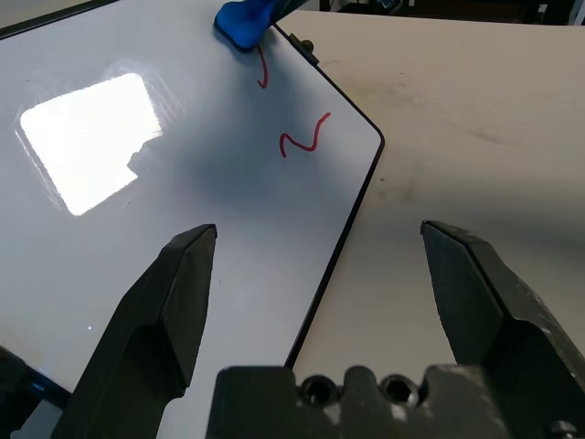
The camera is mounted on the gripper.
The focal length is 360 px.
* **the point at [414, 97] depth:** 0.398 m
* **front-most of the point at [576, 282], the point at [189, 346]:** the point at [189, 346]
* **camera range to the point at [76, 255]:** 0.140 m
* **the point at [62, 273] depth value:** 0.134 m
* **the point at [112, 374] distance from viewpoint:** 0.066 m
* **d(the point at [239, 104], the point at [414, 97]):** 0.246 m
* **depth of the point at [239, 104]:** 0.232 m
